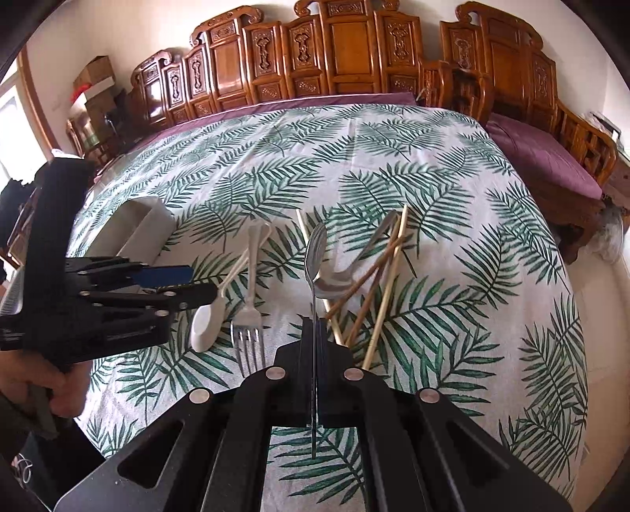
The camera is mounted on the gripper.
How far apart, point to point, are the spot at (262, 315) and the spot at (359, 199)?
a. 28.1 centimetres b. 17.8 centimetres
b
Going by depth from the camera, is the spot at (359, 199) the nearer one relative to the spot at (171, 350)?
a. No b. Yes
a
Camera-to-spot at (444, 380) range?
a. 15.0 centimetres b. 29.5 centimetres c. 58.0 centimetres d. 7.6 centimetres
a
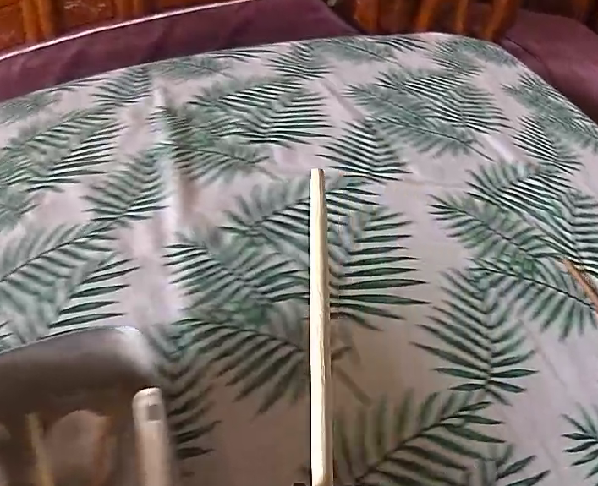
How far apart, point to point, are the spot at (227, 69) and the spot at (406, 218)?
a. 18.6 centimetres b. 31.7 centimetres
b
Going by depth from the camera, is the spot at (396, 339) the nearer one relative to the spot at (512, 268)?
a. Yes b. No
a
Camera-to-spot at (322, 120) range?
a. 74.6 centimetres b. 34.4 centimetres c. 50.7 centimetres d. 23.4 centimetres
c
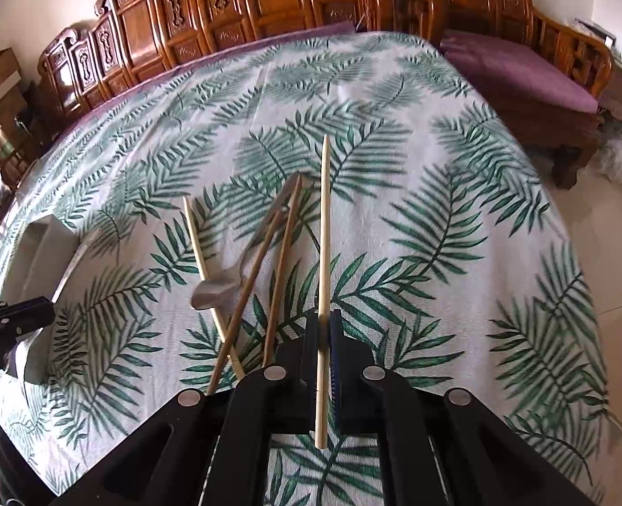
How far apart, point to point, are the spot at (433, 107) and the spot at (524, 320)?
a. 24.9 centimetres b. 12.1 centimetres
a
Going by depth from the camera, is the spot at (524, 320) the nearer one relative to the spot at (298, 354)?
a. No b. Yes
a
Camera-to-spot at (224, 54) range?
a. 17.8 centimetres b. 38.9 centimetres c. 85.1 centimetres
c
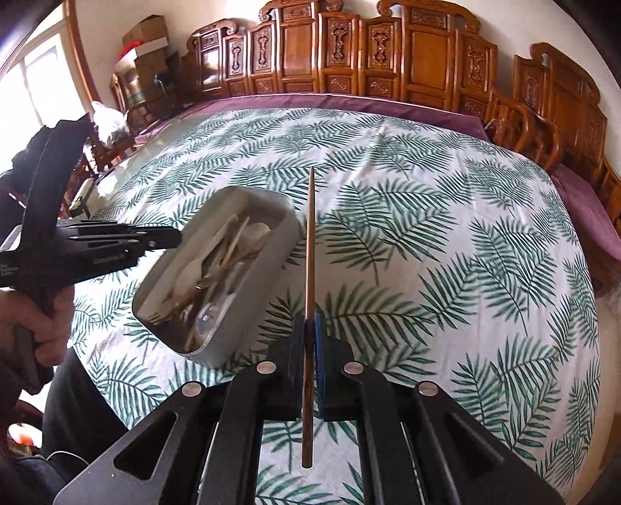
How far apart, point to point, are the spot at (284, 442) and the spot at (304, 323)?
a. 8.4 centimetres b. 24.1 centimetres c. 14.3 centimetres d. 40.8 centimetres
c
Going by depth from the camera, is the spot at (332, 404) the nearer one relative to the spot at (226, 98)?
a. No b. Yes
b
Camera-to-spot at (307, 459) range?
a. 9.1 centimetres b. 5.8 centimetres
a
